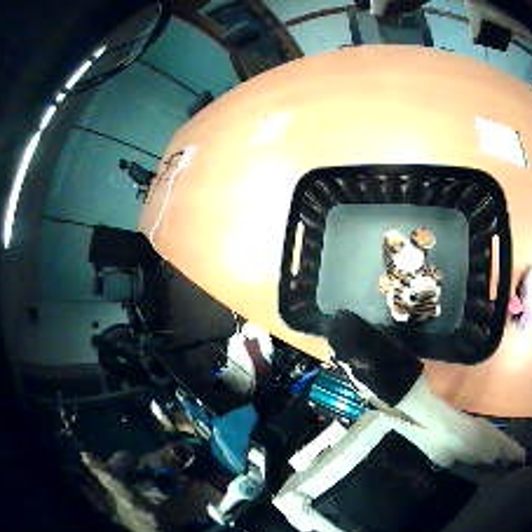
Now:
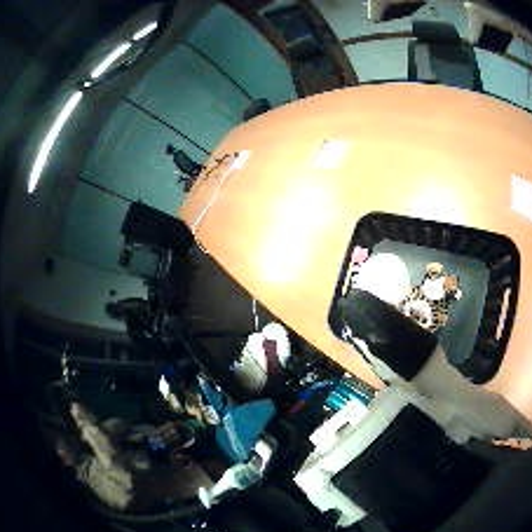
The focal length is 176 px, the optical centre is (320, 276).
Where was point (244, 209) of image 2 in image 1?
[193, 206]
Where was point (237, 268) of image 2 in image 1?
[194, 270]
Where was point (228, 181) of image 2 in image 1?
[177, 181]
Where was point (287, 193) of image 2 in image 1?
[231, 178]
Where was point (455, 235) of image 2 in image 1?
[419, 184]
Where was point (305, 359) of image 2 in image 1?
[289, 351]
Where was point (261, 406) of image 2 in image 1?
[243, 414]
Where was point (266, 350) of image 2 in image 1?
[248, 350]
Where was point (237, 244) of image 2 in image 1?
[191, 245]
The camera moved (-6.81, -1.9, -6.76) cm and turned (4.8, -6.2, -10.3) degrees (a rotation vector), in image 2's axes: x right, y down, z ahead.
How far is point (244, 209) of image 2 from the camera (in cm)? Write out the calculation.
Same point in image 1: (193, 206)
Lens distortion: too large to triangulate
Estimated depth: about 87.2 cm
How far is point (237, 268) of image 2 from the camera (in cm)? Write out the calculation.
Same point in image 1: (194, 270)
Lens distortion: too large to triangulate
Estimated depth: about 78.2 cm
